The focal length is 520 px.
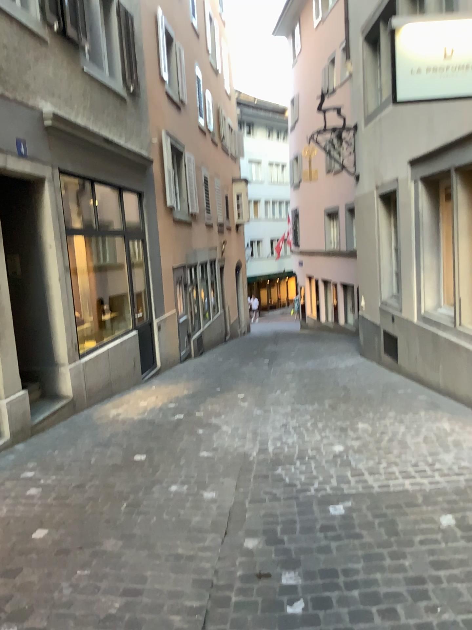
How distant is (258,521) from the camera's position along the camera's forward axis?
2889 mm

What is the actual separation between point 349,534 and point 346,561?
0.26 m

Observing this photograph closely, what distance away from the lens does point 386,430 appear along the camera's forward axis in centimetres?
437

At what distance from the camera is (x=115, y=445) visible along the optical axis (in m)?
4.36

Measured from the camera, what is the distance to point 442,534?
8.49 ft

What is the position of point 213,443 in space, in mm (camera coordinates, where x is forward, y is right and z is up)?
(4367, -177, -1131)

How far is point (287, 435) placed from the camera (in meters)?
4.47

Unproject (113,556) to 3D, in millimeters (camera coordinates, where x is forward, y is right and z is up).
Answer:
(2580, -604, -1228)

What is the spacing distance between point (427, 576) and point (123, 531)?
156cm

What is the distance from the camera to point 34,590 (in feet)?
7.54

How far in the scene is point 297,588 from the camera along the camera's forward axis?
2.25 metres

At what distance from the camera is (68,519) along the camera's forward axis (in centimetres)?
301

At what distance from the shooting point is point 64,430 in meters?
4.92

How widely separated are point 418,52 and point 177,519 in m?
3.56

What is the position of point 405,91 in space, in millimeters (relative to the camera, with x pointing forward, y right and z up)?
(3918, 1285, 1632)
